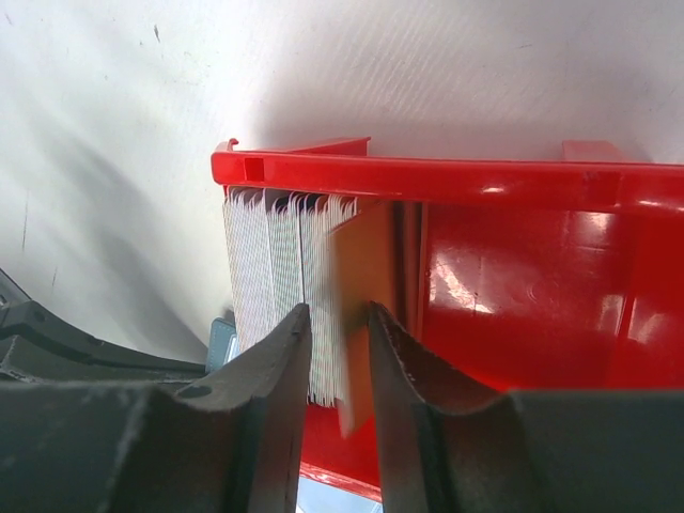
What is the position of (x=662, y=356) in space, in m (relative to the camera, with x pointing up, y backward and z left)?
(-0.032, -0.142, -0.110)

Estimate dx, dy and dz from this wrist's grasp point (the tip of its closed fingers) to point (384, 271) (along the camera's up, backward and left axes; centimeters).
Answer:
(1.4, -0.5, -1.6)

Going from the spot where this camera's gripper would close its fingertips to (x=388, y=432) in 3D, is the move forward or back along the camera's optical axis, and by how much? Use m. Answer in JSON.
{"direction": "back", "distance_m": 0.059}

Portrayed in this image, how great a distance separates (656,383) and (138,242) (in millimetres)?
287

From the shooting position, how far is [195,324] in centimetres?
28.2

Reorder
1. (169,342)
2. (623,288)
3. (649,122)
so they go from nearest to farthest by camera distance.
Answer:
(649,122) → (623,288) → (169,342)

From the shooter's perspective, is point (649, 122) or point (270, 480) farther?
point (649, 122)

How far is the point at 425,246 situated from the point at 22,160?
309mm

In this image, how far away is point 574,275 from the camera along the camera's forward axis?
0.544ft

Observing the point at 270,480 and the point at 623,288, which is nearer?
the point at 270,480

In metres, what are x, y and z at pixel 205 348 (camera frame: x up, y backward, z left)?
(-0.059, -0.285, 0.094)

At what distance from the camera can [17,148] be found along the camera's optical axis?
305 millimetres

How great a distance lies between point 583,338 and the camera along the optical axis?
0.170 meters

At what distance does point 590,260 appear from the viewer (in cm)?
16.2

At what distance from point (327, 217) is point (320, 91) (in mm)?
87

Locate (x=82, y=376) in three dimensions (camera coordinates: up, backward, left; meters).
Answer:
(-0.063, -0.227, 0.143)

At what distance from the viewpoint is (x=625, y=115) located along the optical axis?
14.2 centimetres

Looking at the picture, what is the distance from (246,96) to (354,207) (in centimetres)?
11.3

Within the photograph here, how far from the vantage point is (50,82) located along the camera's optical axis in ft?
0.873

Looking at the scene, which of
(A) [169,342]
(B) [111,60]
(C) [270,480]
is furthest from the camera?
(A) [169,342]

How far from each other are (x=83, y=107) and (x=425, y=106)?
0.219 metres

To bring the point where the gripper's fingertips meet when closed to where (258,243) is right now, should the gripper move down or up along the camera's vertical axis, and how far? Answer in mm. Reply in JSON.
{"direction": "up", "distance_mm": 24}

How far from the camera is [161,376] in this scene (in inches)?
10.18

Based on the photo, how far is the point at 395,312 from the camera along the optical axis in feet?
0.551

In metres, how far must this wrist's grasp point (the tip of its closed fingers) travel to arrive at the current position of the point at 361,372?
0.025

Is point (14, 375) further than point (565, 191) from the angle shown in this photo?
Yes

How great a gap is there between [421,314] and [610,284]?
0.077 metres
